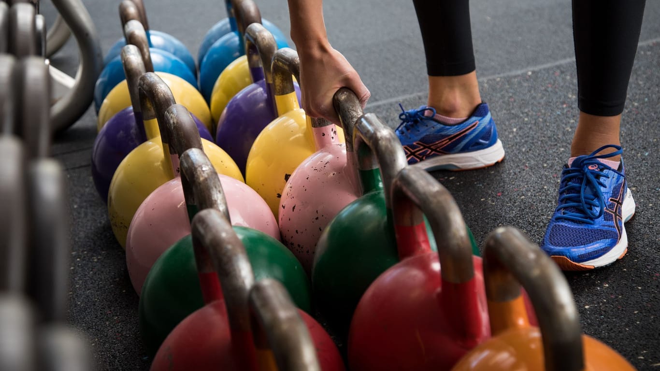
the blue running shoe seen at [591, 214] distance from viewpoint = 1.52 m.
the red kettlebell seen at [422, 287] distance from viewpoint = 1.16 m.
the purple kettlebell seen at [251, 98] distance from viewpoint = 1.79 m.
